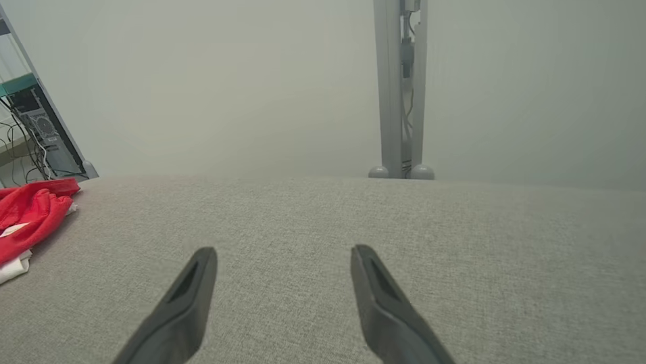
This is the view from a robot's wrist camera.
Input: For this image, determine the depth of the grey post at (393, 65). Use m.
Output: 0.581 metres.
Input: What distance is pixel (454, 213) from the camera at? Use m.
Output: Approximately 0.288 metres.
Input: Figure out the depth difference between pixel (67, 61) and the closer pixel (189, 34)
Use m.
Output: 0.158 metres.
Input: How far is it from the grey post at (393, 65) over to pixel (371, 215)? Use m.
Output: 0.362 metres or so.
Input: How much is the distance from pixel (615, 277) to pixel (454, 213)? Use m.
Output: 0.109 metres
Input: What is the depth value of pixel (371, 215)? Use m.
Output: Close to 0.298 metres.
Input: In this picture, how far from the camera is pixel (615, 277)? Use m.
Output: About 0.204 metres from the camera.
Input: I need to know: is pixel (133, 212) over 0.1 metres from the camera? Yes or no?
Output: Yes.
